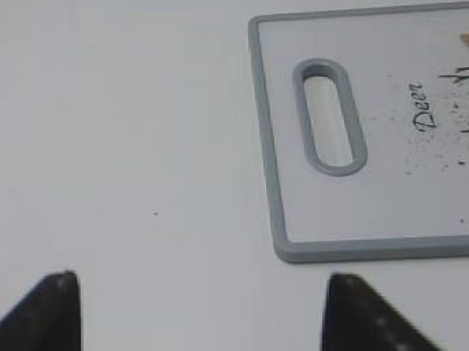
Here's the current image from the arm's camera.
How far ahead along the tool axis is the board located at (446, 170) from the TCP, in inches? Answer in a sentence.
Along where the gripper points, the separation between its tips and the board located at (446, 170) is 12 in.
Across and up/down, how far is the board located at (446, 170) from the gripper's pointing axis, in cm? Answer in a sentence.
To line the gripper up with the board located at (446, 170) in its own frame, it should move 16 cm right and 10 cm down.
